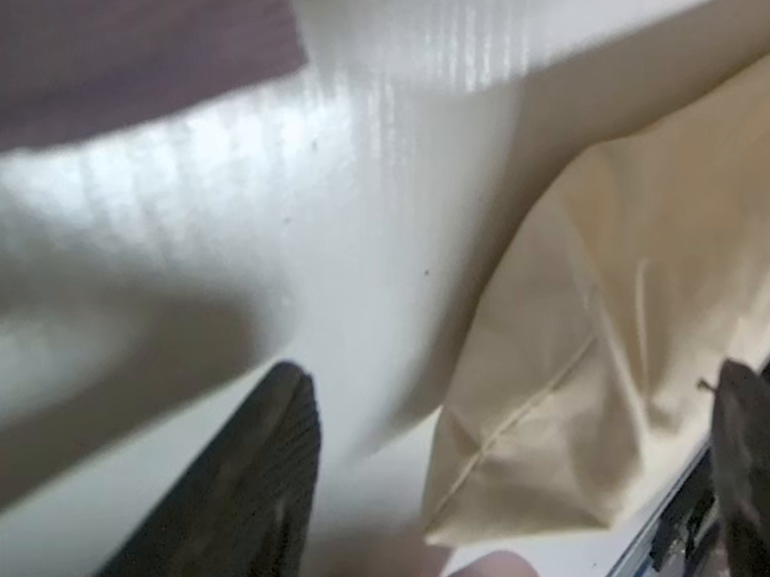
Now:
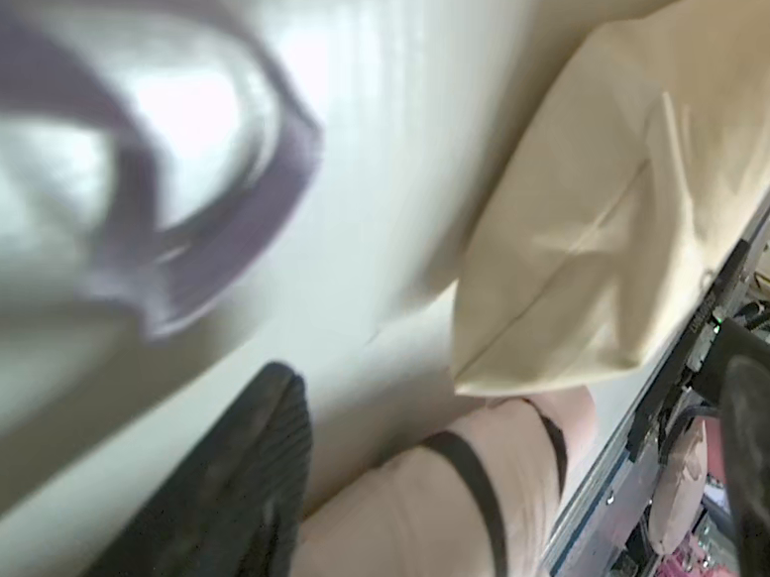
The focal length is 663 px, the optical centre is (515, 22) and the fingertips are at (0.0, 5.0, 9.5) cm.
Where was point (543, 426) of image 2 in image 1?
out of view
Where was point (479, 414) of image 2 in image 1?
out of view
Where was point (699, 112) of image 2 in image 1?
[671, 271]
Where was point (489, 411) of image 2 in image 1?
out of view
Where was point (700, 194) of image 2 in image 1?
[658, 378]
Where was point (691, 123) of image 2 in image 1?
[650, 297]
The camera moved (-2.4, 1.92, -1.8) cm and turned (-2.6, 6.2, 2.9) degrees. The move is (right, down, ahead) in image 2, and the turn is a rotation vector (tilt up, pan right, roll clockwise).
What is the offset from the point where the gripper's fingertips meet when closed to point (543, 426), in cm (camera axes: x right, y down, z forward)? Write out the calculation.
Same point in image 1: out of view, so can't triangulate
Depth by eye ≈ 16.5 cm
Right of the camera ≈ 0.7 cm
Down from the camera ≈ 9.4 cm
From the fingertips = (right, down, depth) − fingertips = (0.7, 9.4, 16.5) − (0.0, 5.0, 9.5) = (0.7, 4.4, 7.0) cm
Between the fingers? no
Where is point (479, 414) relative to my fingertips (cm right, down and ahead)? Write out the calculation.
Same point in image 1: out of view, so can't triangulate
Depth by eye ≈ 15.9 cm
Right of the camera ≈ -0.9 cm
Down from the camera ≈ 8.8 cm
From the fingertips = (right, down, depth) − fingertips = (-0.9, 8.8, 15.9) − (0.0, 5.0, 9.5) = (-0.9, 3.8, 6.4) cm
Between the fingers? no
